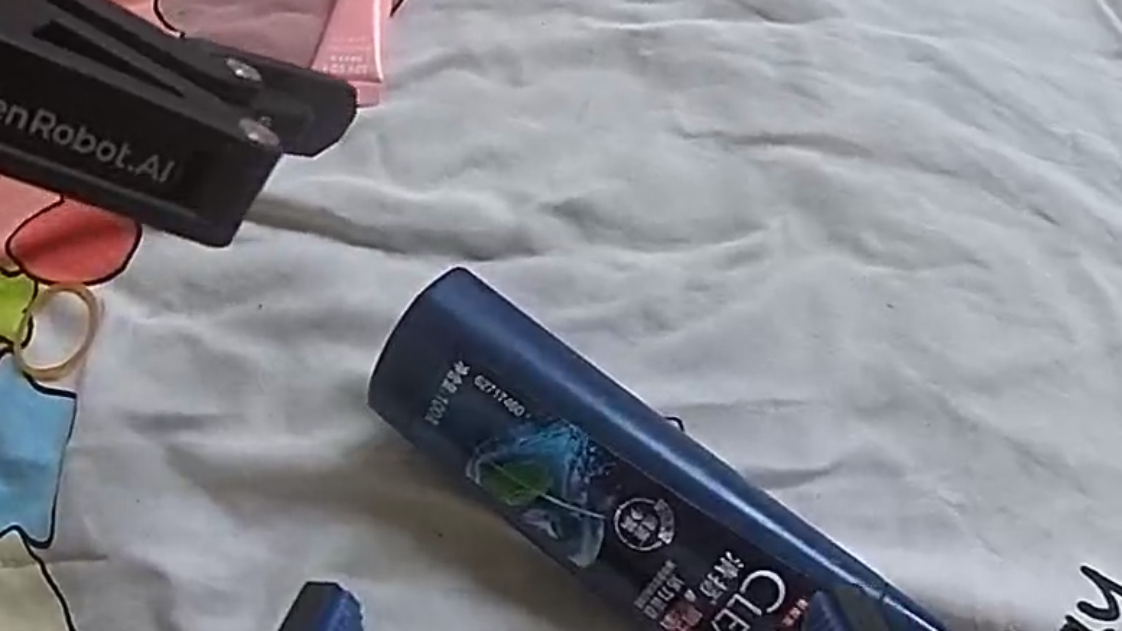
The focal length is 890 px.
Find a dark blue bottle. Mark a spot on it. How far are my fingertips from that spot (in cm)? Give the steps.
Where the fingertips would meet: pixel (589, 619), depth ≈ 12.9 cm
Dark blue bottle: pixel (663, 530), depth ≈ 17.5 cm
Ahead = object depth - fingertip depth = 17.5 - 12.9 = 4.6 cm
Right of the fingertips ≈ 1.5 cm
Down from the fingertips ≈ -0.5 cm
Straight-line distance = √(ahead² + right² + down²) = √(4.6² + 1.5² + (-0.5)²) = 4.9 cm
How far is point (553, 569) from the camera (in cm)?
20.2
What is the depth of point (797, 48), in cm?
25.2
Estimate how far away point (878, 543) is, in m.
0.206
